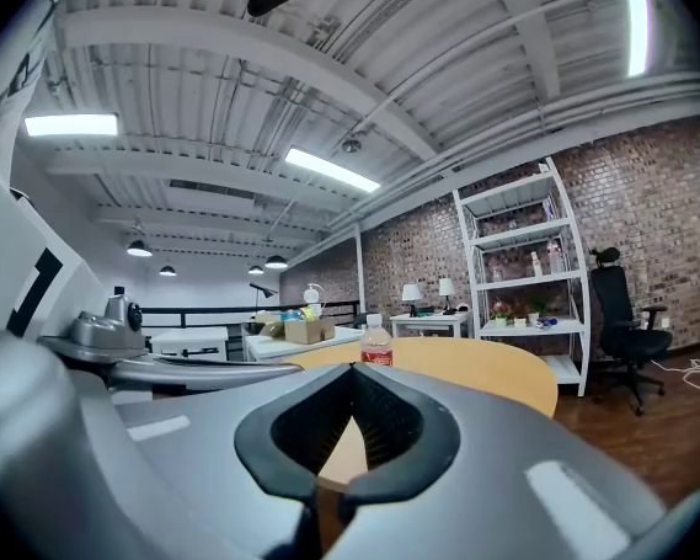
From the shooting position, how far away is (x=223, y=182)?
2.166 m

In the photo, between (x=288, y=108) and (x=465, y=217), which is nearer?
(x=288, y=108)

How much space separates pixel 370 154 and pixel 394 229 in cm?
130.5

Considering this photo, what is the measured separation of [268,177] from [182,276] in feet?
14.572

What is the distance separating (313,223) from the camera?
163.25 inches

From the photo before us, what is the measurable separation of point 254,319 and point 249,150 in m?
2.154

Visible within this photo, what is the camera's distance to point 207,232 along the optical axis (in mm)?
4304

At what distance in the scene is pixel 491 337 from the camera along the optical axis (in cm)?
188.6

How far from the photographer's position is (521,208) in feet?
5.218

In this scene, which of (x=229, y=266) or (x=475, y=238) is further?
(x=229, y=266)

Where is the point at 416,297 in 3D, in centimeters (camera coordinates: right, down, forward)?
(71.6, 18.9, 193.5)

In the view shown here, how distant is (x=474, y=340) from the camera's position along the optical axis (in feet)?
2.729

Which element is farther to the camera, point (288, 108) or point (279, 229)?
point (279, 229)

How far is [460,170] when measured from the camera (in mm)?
2164

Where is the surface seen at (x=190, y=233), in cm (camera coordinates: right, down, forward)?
(-448.9, -126.2, 418.0)

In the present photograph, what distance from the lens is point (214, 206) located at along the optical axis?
100.06 inches

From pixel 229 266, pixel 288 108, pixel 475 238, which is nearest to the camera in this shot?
pixel 288 108

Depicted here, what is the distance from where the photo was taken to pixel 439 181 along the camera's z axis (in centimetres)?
240.3

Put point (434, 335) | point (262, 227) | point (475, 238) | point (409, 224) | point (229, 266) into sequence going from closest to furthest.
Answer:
1. point (475, 238)
2. point (434, 335)
3. point (409, 224)
4. point (262, 227)
5. point (229, 266)

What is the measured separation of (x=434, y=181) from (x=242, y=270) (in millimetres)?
5842

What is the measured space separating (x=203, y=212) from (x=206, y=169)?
5.631 feet

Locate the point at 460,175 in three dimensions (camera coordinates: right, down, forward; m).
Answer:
(1.546, -1.448, 2.137)

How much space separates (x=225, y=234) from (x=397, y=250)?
4.728 meters
